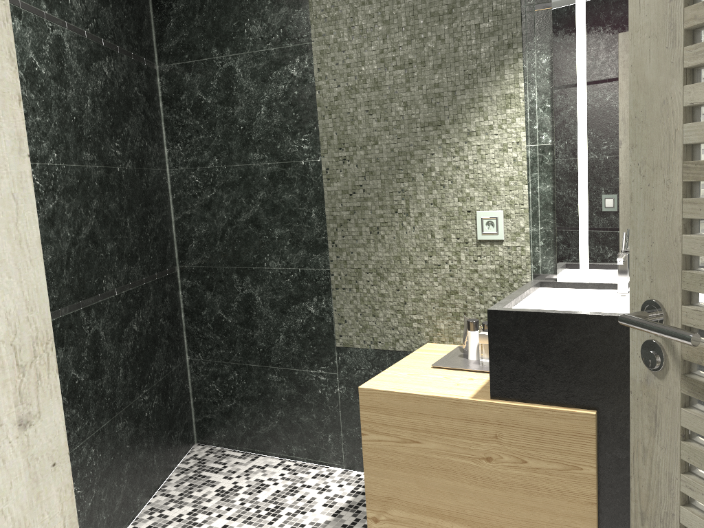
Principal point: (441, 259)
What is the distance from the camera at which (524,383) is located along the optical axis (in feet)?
6.75

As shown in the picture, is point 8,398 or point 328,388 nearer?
point 8,398

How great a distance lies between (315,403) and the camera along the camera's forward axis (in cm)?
321

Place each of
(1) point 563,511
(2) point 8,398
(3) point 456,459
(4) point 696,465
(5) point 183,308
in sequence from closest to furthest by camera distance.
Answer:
(2) point 8,398 < (4) point 696,465 < (1) point 563,511 < (3) point 456,459 < (5) point 183,308

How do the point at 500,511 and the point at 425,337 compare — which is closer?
the point at 500,511

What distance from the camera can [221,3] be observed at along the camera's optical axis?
3.09 m

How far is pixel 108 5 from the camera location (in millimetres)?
2803

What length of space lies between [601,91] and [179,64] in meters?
2.26

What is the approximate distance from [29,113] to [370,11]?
1444 millimetres

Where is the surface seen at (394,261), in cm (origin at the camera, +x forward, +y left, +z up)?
(289, 23, -1)

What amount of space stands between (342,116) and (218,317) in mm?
1375

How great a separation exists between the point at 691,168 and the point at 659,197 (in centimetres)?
9

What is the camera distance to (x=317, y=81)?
2929 mm

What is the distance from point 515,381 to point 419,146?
1.22 meters

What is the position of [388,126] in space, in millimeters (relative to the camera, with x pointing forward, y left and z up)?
(2810, 249, 624)

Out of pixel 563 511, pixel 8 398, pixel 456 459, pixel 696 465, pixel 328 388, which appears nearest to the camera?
pixel 8 398

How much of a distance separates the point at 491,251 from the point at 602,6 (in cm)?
109

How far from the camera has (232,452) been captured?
136 inches

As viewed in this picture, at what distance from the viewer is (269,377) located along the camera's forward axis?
3.31 metres

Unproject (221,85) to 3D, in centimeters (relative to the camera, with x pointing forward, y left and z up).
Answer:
(316, 116, 92)

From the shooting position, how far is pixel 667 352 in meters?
1.15

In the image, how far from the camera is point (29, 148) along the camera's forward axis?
2.15 meters

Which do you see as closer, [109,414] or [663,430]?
[663,430]
